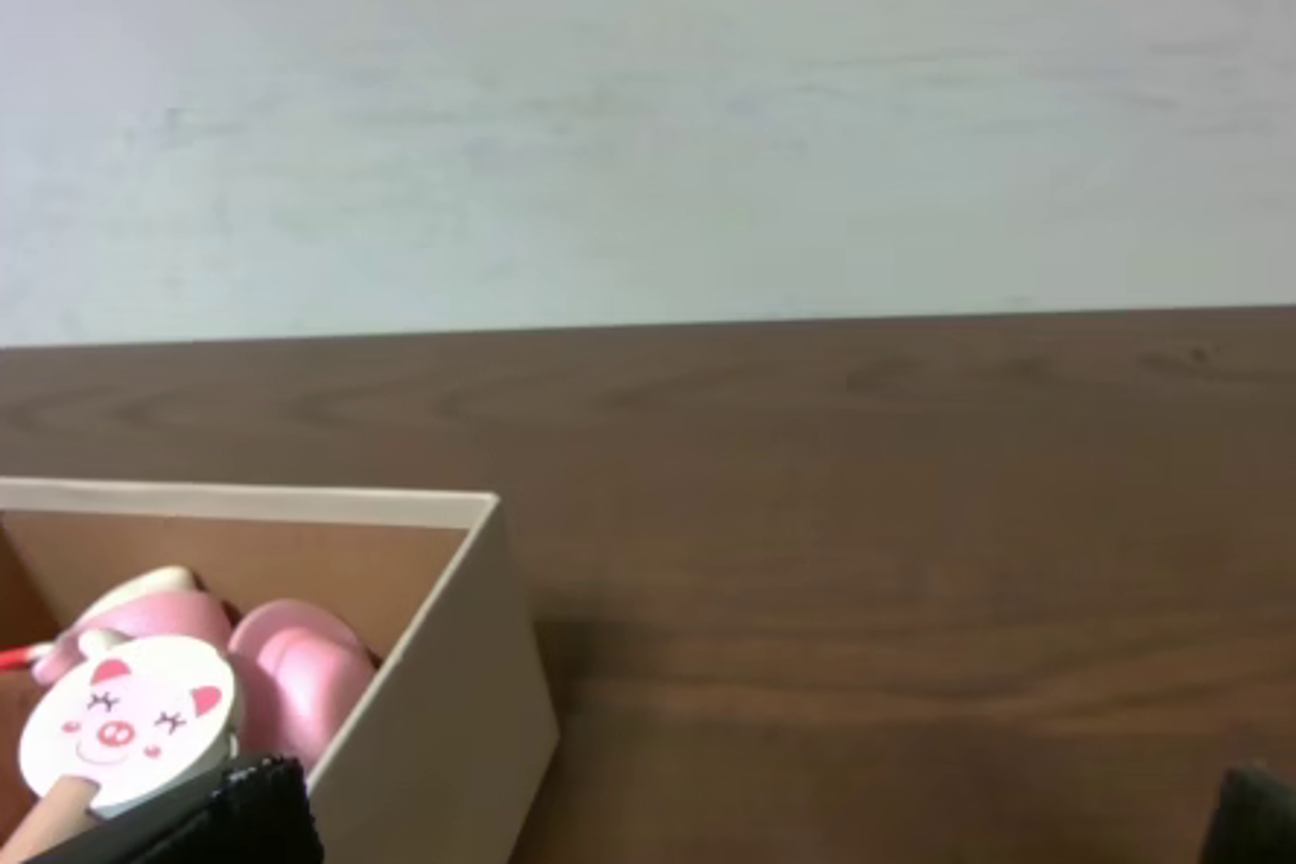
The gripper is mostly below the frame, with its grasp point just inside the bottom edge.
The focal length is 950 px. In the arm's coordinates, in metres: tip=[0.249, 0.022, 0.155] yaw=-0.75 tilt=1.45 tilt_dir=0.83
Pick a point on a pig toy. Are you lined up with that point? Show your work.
Pig toy: at (124, 713)
Where the gripper would land if lowered straight down: below the image
Error right in the image: about -0.174 m
Error up in the image: about 0.115 m
Image right, in the arm's axes = (cos(yaw), sin(yaw)) = (cos(-0.75), sin(-0.75)) = (0.732, -0.682)
Image up, in the arm's axes = (-sin(yaw), cos(yaw)) = (0.682, 0.732)
Move = error right * image right + error up * image up = -0.174 * (0.732, -0.682) + 0.115 * (0.682, 0.732) = (-0.049, 0.203) m
Target = tip + move = (0.249, 0.022) + (-0.049, 0.203) = (0.200, 0.225) m
Length of the move = sqrt((-0.049)^2 + 0.203^2) = 0.209 m
Lined up (within 0.02 m)? 0.209 >= 0.02, so no
